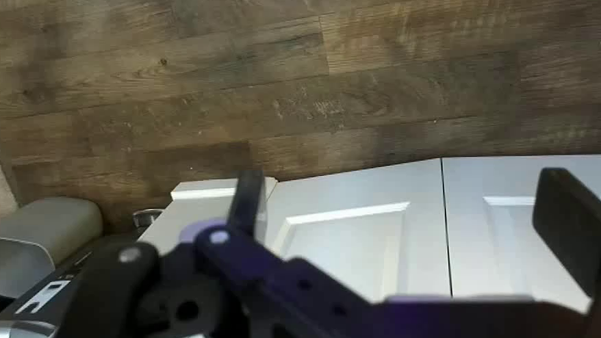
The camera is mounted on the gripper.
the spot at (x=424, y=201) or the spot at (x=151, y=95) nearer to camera The spot at (x=424, y=201).
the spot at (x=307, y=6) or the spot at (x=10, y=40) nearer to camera The spot at (x=307, y=6).
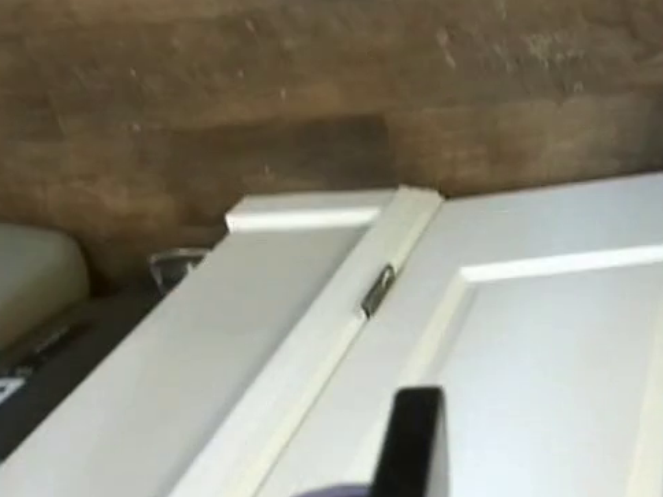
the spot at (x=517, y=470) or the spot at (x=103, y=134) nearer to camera The spot at (x=517, y=470).
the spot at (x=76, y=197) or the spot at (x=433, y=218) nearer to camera The spot at (x=433, y=218).
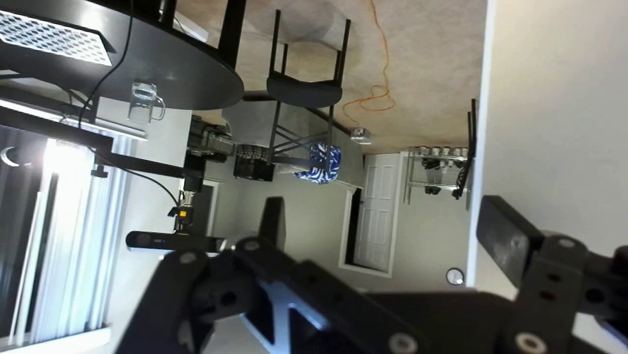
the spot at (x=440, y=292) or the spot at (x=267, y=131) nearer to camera The spot at (x=440, y=292).
